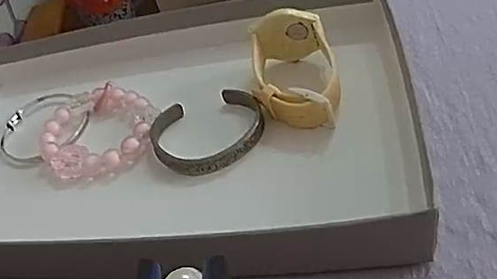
Prompt: If you traced a finger across the picture starting from its left side, would it hit the metal cuff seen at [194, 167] after the pale yellow watch?
Response: No.

Prompt: An arrow in the image starts at the metal cuff and ends at the pale yellow watch. Ignoring vertical movement, which way does it point, left or right?
Response: Right.

